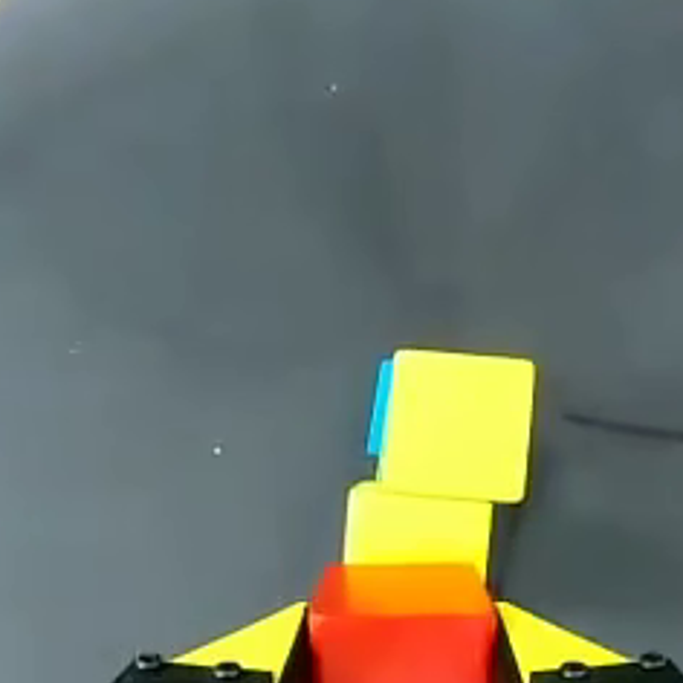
Can you estimate how wide the yellow cube @ x=458, y=412 actually is? Give it in centimetres. A rough figure will do. -> About 3 centimeters
